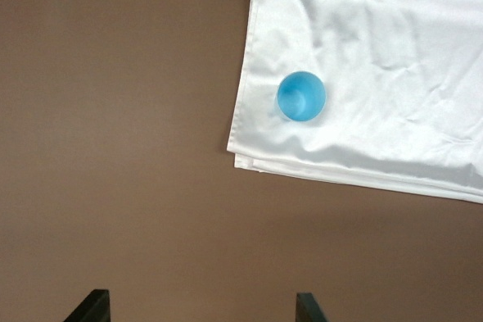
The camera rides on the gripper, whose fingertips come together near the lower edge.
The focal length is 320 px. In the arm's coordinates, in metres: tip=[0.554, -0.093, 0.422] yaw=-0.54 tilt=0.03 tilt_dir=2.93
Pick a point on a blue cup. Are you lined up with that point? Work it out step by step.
Blue cup: at (302, 96)
Going straight down, the gripper lands at: (224, 198)
Offset right in the picture: about 0.123 m
Offset up in the picture: about 0.166 m
Picture right, in the arm's axes = (cos(yaw), sin(yaw)) = (cos(-0.54), sin(-0.54)) = (0.858, -0.514)
Picture up, in the arm's axes = (-sin(yaw), cos(yaw)) = (0.514, 0.858)
Move = offset right * picture right + offset up * picture up = 0.123 * (0.858, -0.514) + 0.166 * (0.514, 0.858) = (0.191, 0.079) m
Target = tip + move = (0.554, -0.093) + (0.191, 0.079) = (0.745, -0.014) m
Distance to move = sqrt(0.191^2 + 0.079^2) = 0.207 m
Lined up (within 0.02 m)? 0.207 >= 0.02, so no
